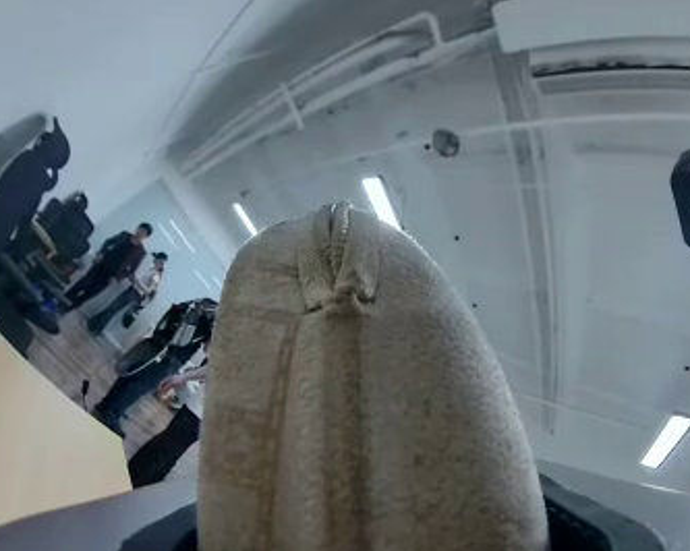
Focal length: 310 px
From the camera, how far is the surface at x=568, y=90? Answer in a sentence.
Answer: Judging by eye, the surface at x=568, y=90 is 1.25 m from the camera.
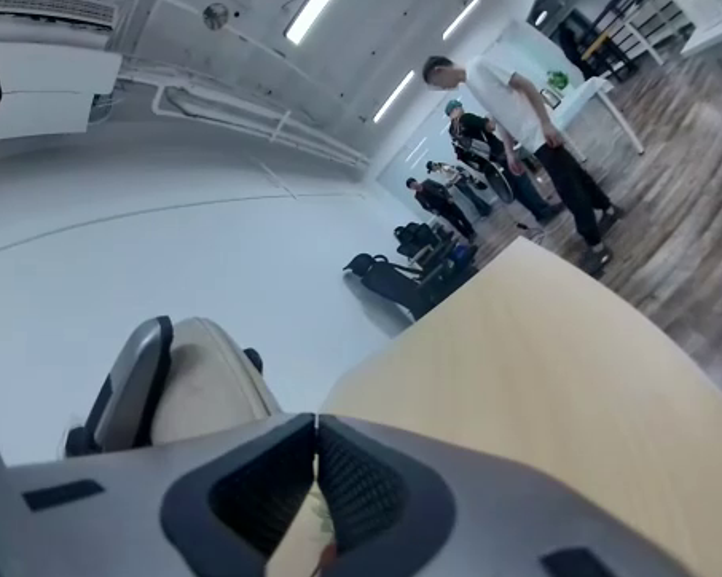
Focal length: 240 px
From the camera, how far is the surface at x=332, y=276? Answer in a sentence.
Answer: Judging by eye, the surface at x=332, y=276 is 1.78 m from the camera.
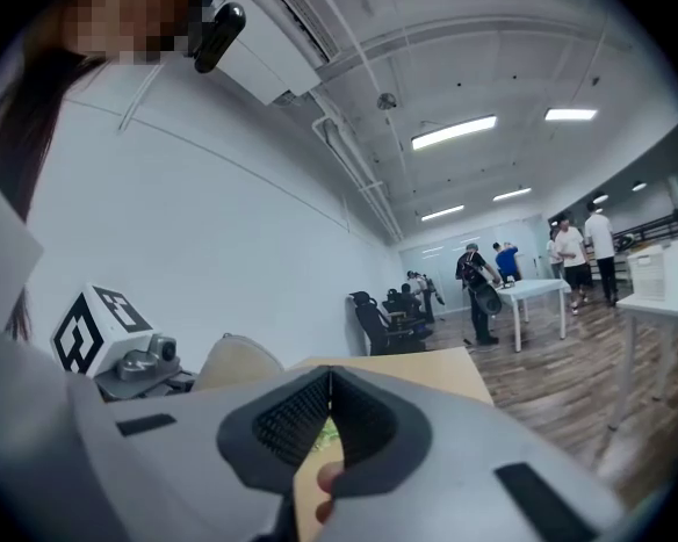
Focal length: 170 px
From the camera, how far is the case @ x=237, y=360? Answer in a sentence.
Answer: Judging by eye, the case @ x=237, y=360 is 0.11 m from the camera.
